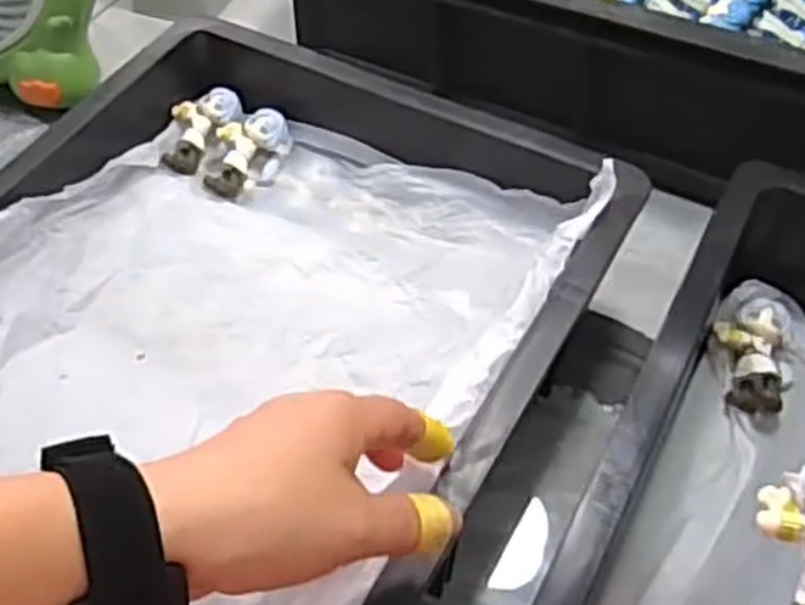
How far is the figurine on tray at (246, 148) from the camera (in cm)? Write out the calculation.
Edge pixels: (202, 178), (289, 128)
Real span ≈ 6.5 cm
Span in pixels = sqrt((289 - 202)^2 + (178 - 128)^2) = 100 px
Focal length ≈ 940 px
Distance = focal length * real span / span in pixels = 940 * 6.5 / 100 = 61.1 cm
